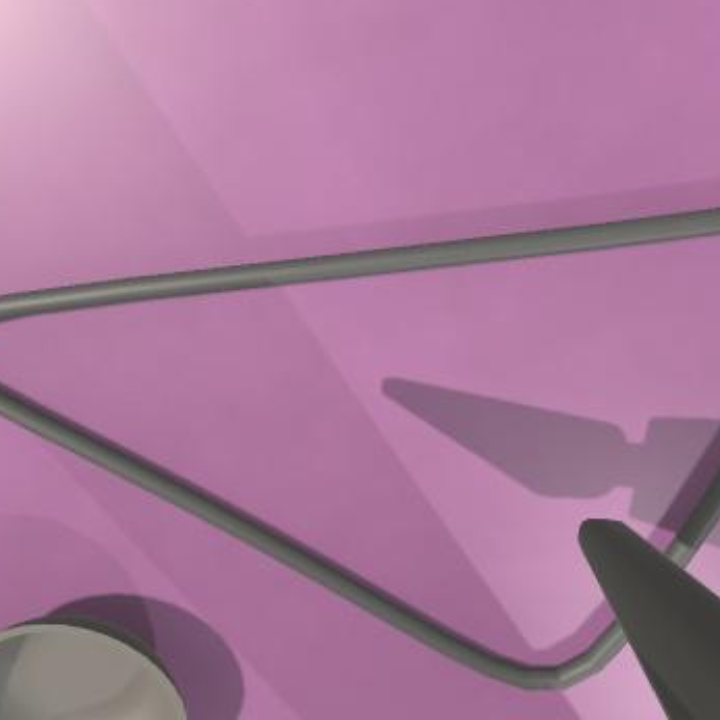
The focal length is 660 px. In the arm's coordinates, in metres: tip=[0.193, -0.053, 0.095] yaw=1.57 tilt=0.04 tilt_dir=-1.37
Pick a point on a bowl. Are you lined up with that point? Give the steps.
Bowl: at (65, 675)
Where the gripper would land: (291, 292)
Gap right in the picture ≈ -0.078 m
Gap up in the picture ≈ -0.143 m
Picture right, in the arm's axes = (cos(yaw), sin(yaw)) = (cos(1.57), sin(1.57)) = (0.001, 1.000)
Picture up, in the arm's axes = (-sin(yaw), cos(yaw)) = (-1.000, 0.001)
Move = gap right * picture right + gap up * picture up = -0.078 * (0.001, 1.000) + (-0.143) * (-1.000, 0.001) = (0.143, -0.078) m
New position = tip + move = (0.193, -0.053) + (0.143, -0.078) = (0.336, -0.131) m
Length of the move = sqrt(0.143^2 + (-0.078)^2) = 0.163 m
Lined up (within 0.02 m)? 0.163 >= 0.02, so no
